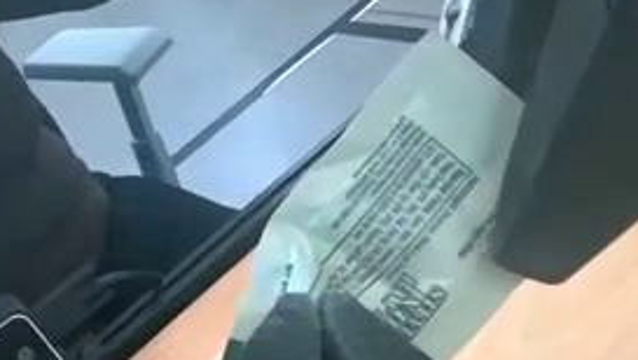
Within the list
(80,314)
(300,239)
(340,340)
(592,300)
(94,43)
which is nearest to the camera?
(340,340)

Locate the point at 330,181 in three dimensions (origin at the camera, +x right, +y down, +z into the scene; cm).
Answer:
(0.1, 0.0, 11.3)

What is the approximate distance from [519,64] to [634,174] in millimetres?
24

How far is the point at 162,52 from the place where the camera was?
3.410ft

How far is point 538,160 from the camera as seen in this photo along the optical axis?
11.0 centimetres

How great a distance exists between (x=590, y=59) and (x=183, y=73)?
10.074 feet

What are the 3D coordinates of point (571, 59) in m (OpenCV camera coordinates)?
(0.033, -0.016, 0.106)

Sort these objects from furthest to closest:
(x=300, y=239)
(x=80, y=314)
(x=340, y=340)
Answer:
(x=80, y=314)
(x=300, y=239)
(x=340, y=340)

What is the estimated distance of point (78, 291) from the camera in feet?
1.229

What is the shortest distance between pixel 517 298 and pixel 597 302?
0.098 ft

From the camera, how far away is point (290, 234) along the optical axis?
113 millimetres

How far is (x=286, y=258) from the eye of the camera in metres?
0.112

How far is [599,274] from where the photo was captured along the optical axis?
309mm

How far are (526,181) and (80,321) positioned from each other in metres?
0.314

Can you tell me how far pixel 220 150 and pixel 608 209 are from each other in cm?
235.1

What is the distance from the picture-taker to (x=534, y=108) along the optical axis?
0.368ft

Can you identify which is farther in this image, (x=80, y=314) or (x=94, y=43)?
(x=94, y=43)

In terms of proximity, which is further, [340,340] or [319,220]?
[319,220]

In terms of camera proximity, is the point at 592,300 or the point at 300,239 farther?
the point at 592,300

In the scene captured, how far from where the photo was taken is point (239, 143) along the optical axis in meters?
2.425

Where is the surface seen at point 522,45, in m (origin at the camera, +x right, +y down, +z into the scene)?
(0.030, -0.020, 0.121)

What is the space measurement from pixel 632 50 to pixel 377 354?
2.00 inches

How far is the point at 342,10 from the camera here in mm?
2920
